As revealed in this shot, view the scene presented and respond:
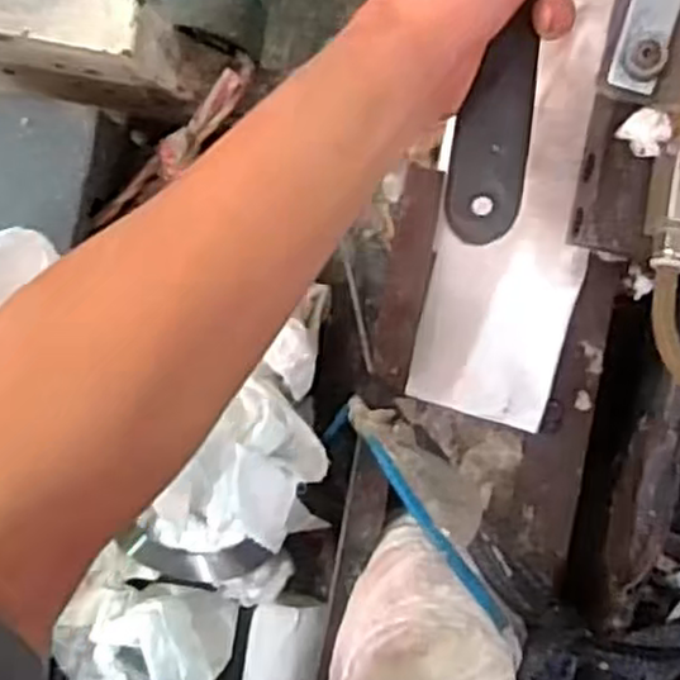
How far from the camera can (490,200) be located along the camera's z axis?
354 mm

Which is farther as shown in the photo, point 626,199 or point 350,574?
point 350,574

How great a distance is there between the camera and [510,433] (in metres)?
0.44

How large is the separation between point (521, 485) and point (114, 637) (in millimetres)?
224

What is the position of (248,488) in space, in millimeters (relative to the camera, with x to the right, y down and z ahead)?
(-46, 75, 455)

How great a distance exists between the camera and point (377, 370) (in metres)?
0.44

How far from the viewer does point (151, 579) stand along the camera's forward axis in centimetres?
50.3

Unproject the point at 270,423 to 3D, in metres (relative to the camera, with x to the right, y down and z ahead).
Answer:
(-0.037, 0.044, 0.476)

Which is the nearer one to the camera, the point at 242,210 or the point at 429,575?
the point at 242,210

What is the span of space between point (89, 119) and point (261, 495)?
0.20 meters

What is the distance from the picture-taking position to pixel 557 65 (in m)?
0.44

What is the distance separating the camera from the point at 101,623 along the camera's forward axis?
0.47 meters

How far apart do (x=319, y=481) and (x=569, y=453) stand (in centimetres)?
12.6

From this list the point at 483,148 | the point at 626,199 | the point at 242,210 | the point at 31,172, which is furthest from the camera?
the point at 31,172

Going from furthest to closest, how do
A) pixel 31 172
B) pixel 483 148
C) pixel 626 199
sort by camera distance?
pixel 31 172 → pixel 626 199 → pixel 483 148

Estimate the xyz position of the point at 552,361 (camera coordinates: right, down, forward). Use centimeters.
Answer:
(10.3, 1.0, 43.6)

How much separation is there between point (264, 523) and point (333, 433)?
0.189ft

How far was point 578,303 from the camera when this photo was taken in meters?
0.45

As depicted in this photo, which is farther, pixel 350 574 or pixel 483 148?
pixel 350 574

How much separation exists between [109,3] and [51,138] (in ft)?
0.23

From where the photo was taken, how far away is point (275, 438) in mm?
477

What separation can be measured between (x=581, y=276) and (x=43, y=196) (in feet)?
0.86

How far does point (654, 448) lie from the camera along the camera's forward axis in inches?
16.96
